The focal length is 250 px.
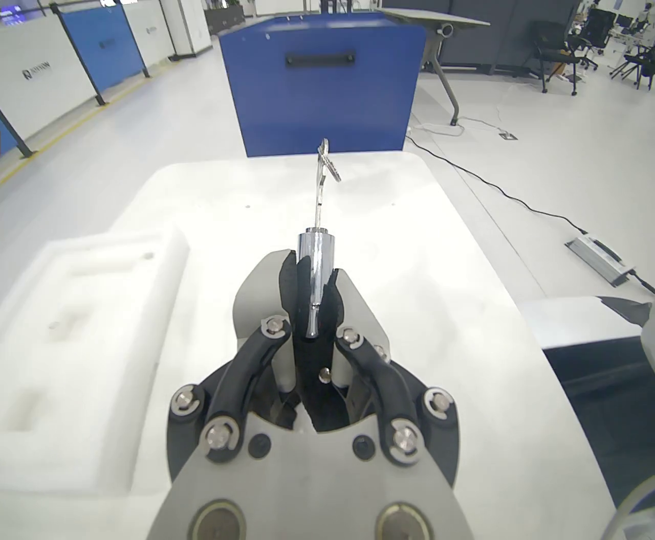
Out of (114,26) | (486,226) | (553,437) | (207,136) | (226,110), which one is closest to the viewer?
(553,437)

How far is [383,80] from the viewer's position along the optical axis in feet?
1.614

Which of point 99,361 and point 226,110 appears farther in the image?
point 226,110

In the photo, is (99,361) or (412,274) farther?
(412,274)

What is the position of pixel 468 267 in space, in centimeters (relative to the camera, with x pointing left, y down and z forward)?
(-20.7, -1.0, 32.2)

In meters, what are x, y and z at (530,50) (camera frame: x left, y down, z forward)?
(-3.044, -3.135, 3.017)

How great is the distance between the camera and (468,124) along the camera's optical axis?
212.6 cm

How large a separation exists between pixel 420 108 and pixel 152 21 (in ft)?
16.491

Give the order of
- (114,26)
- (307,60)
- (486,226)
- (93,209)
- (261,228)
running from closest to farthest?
(261,228) < (307,60) < (486,226) < (93,209) < (114,26)

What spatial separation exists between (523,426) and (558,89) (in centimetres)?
487.9

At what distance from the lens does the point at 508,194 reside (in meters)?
1.463

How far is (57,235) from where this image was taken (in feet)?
4.511

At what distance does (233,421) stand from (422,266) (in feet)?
1.046

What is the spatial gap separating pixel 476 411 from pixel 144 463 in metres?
0.296

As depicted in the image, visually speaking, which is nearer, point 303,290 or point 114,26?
point 303,290

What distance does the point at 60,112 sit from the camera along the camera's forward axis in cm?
253.1

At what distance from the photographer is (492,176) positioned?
1.595 m

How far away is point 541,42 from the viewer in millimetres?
2846

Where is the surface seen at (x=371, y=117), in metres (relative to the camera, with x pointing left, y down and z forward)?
(-0.133, -0.358, 0.547)

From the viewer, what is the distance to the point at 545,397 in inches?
8.44

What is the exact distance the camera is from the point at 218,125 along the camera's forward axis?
2.283m

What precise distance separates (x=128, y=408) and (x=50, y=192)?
2.482 m

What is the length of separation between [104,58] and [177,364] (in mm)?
4969
